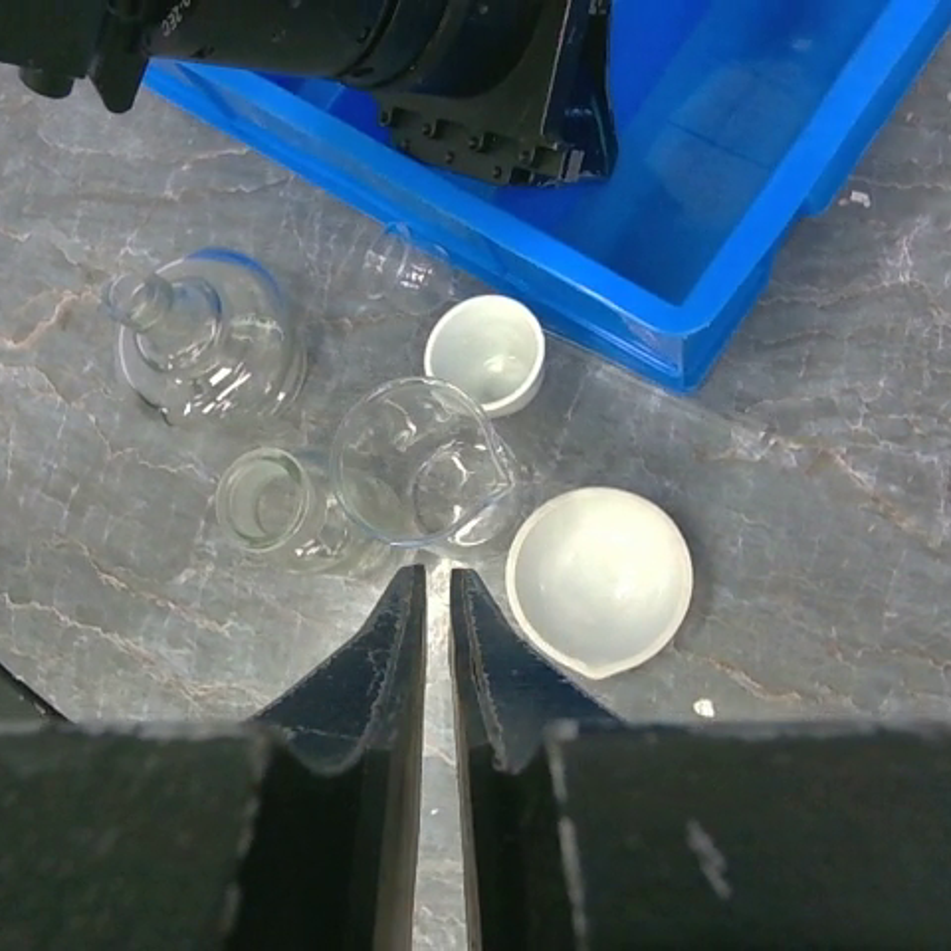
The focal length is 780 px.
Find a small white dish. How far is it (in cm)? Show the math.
Position in the image: (599, 573)
Opposite edges: (515, 537), (683, 622)
Size in pixels = √((683 − 515)² + (622 − 537)²) = 188 px
Real size ≈ 6.6 cm
Distance from the camera = focal length × real size / size in pixels = 780 × 6.6 / 188 = 27.4 cm
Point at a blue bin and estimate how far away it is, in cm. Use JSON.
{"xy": [753, 104], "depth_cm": 31.4}
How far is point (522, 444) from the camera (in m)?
0.32
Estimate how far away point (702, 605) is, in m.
0.28
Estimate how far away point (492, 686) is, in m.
0.09
